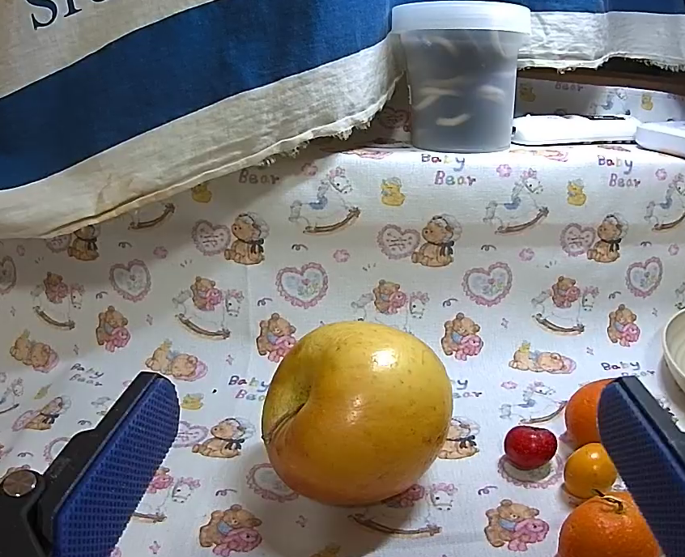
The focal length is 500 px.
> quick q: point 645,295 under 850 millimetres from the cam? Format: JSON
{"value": true}
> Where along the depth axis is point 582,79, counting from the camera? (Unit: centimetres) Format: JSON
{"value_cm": 41.1}
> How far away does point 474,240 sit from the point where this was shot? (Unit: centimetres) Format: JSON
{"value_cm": 33.6}
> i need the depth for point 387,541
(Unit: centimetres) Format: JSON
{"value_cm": 20.4}
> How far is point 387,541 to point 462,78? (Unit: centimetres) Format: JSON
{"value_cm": 28.6}
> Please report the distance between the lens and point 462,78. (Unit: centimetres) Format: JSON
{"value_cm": 31.3}
